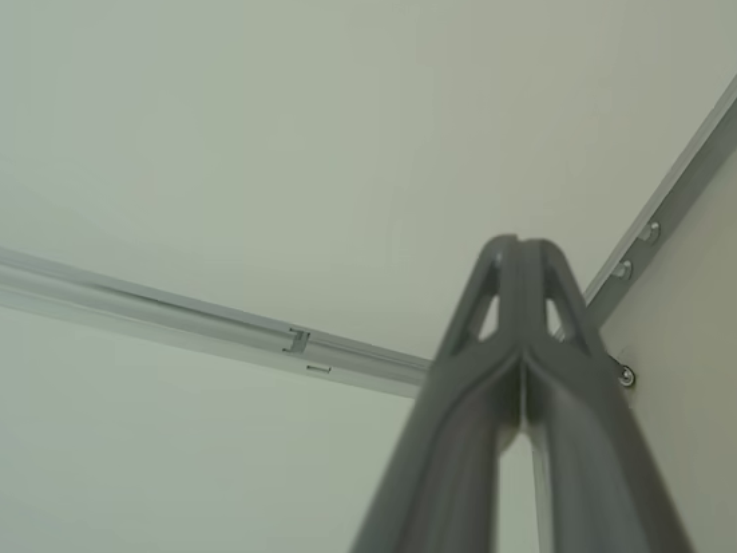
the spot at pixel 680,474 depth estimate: 81 centimetres
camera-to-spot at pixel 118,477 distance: 88 centimetres
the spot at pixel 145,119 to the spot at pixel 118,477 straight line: 45 centimetres
